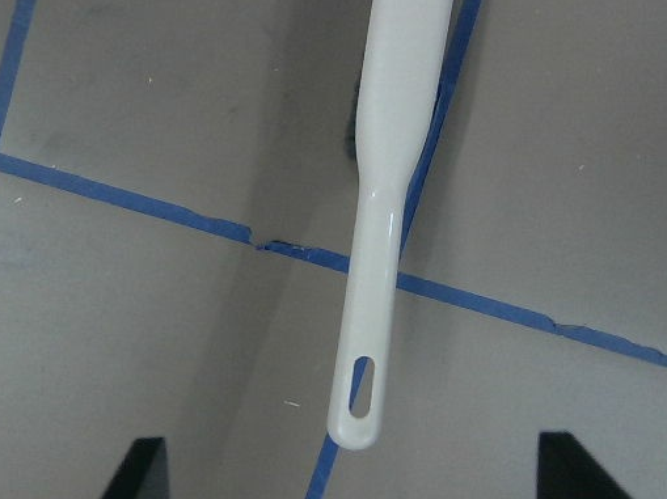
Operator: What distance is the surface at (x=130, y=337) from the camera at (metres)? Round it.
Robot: 0.35
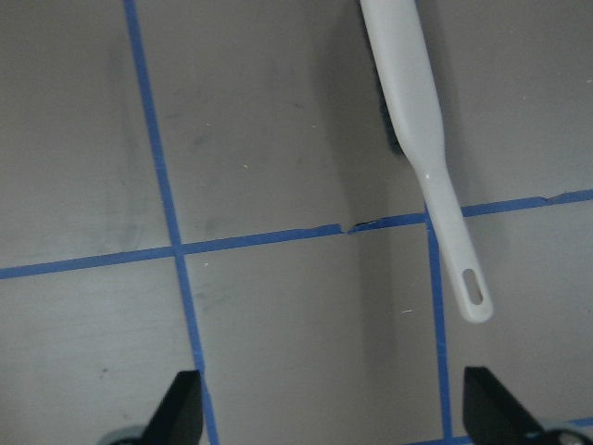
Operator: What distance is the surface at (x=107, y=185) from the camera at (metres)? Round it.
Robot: 0.40
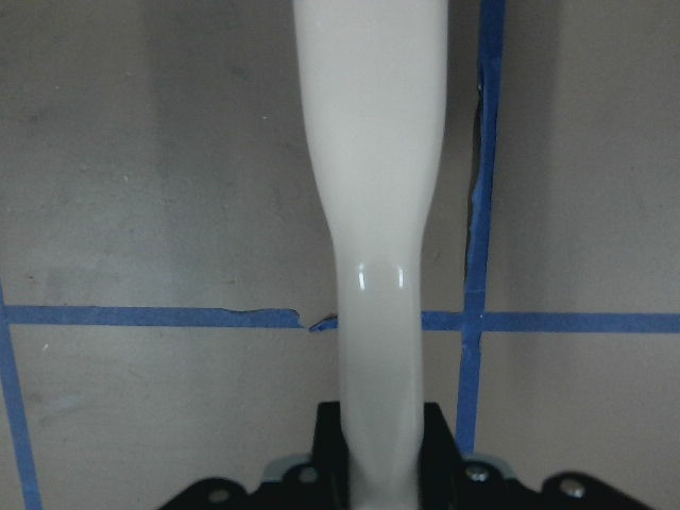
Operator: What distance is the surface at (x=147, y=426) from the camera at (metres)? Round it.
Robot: 0.26
